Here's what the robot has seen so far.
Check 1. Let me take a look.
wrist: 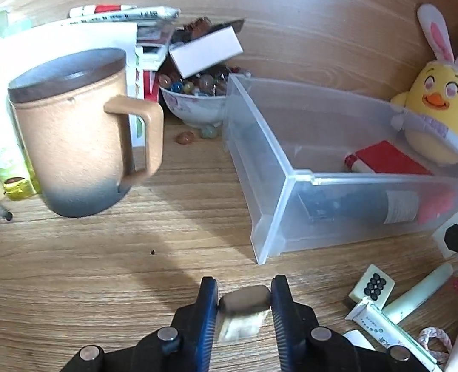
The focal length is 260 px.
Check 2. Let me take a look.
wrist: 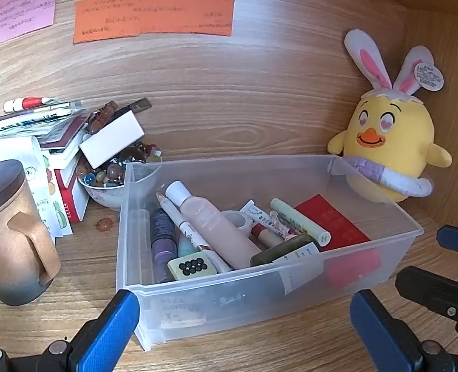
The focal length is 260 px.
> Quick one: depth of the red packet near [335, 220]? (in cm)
Maybe 26.4 cm.
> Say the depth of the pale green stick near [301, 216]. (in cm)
Approximately 27.2 cm.
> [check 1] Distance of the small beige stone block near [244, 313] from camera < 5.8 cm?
no
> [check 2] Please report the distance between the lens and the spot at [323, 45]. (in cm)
I'd say 34.6 cm.
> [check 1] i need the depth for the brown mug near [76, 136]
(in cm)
14.0 cm, roughly.
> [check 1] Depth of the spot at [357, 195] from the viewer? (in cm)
14.5 cm, roughly.
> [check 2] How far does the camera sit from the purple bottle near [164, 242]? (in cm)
23.1 cm.
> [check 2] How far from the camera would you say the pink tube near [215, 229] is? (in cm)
Around 23.7 cm.
